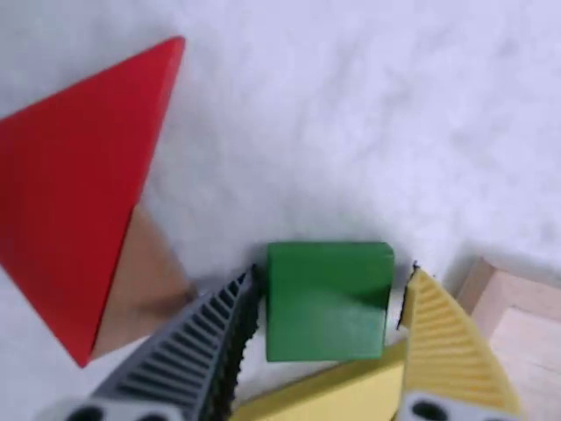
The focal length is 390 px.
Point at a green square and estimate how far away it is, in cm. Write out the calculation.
Pixel: (330, 288)
Edges: (268, 301), (387, 303)
Size in the image = √((387 − 268)² + (303 − 301)²) = 119 px
Actual size ≈ 3.3 cm
Depth = focal length × actual size / size in the image = 390 × 3.3 / 119 = 10.8 cm
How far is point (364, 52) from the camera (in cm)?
10.0
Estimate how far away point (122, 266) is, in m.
0.102
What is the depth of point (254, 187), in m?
0.108
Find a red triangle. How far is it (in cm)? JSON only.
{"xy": [76, 151], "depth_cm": 9.3}
